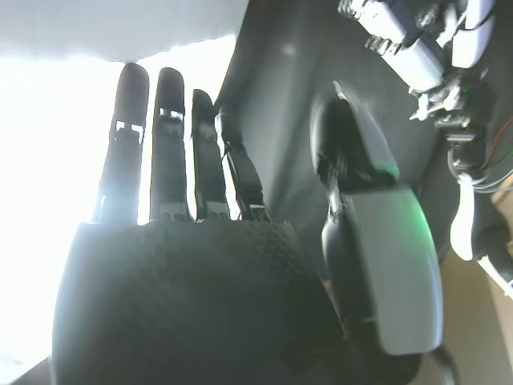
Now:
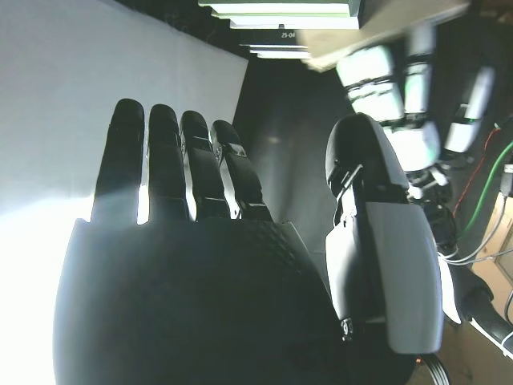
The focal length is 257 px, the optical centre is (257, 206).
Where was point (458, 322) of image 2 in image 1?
[468, 259]
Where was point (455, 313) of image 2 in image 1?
[469, 250]
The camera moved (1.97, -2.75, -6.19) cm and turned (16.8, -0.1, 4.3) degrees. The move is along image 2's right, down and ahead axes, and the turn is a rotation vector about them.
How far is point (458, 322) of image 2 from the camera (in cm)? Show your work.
Match in image 1: (468, 259)
Lens distortion: too large to triangulate
Depth ≈ 52.8 cm
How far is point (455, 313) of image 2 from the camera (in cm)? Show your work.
Match in image 1: (469, 250)
Lens distortion: too large to triangulate
Depth ≈ 53.1 cm
